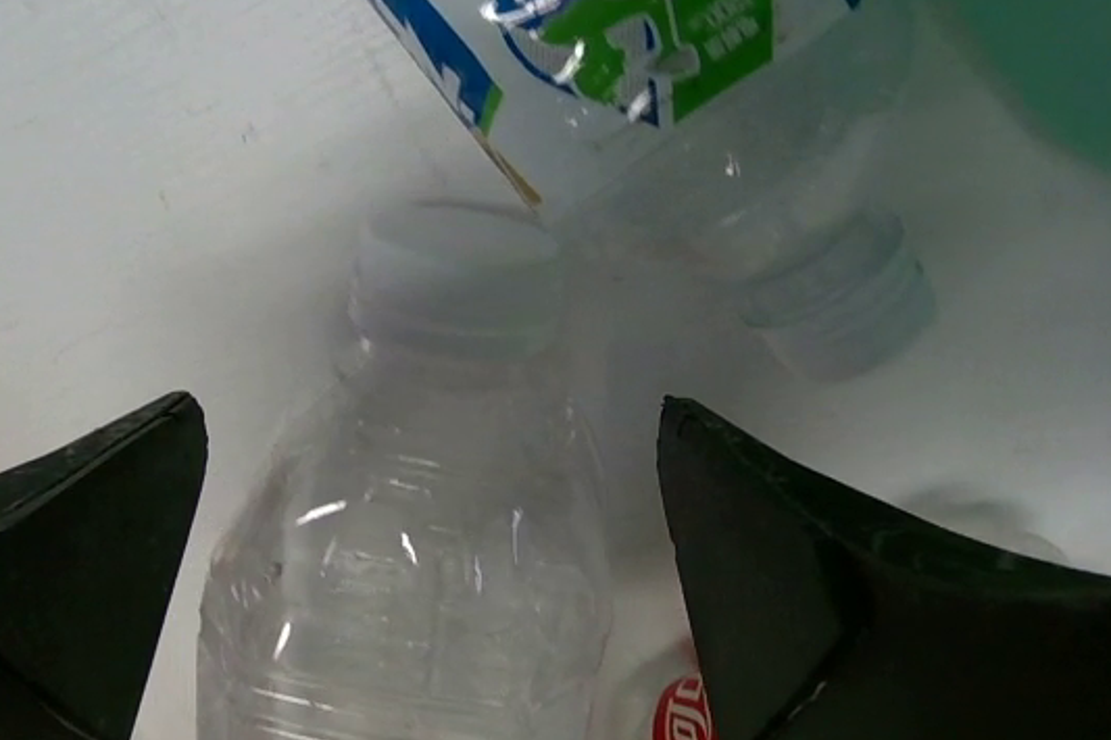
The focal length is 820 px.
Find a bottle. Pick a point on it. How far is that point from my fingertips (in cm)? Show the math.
Where the fingertips would meet: at (428, 410), depth: about 14.9 cm
Bottle: at (405, 611), depth: about 24.1 cm
Ahead = object depth - fingertip depth = 24.1 - 14.9 = 9.2 cm
Right of the fingertips: about -1.0 cm
Down from the fingertips: about 7.0 cm
Total distance = sqrt(ahead^2 + right^2 + down^2) = sqrt(9.2^2 + (-1.0)^2 + 7.0^2) = 11.6 cm
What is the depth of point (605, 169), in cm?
12.0
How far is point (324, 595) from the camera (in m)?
0.244
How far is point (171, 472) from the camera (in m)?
0.132
